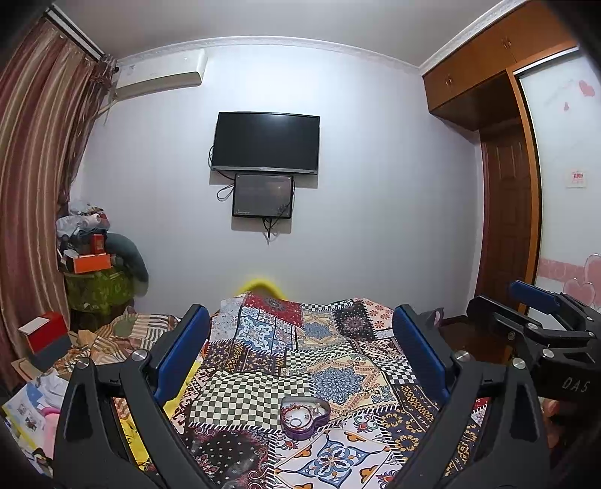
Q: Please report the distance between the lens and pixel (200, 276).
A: Approx. 1.54 m.
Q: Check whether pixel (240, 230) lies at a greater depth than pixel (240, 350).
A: Yes.
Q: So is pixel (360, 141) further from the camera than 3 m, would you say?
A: No.
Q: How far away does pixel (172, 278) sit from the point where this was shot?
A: Approx. 1.51 m.
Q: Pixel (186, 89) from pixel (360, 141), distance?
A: Approx. 1.46 m.
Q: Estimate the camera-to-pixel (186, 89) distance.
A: Approx. 1.38 m.
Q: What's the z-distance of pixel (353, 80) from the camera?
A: Approx. 1.55 m.
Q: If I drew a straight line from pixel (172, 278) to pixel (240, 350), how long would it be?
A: Approx. 1.21 m.
